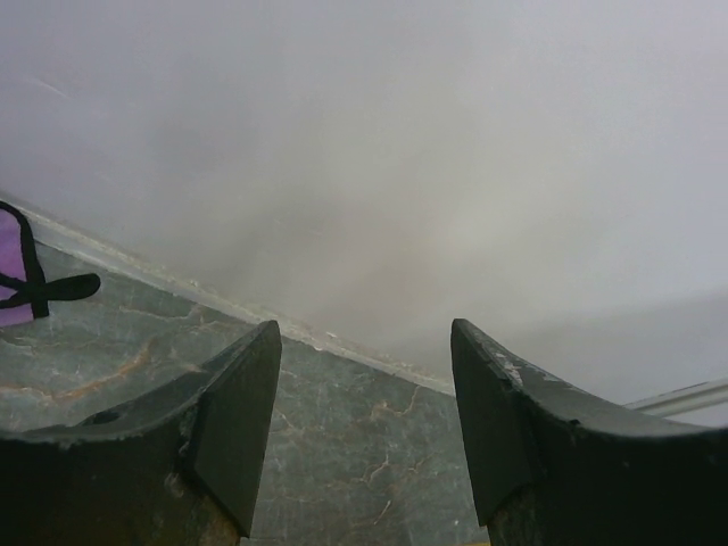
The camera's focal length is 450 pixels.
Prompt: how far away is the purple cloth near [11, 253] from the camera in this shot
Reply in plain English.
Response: I'd estimate 320 mm.

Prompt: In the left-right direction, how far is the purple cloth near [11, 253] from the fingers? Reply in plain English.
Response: Maybe 258 mm left.

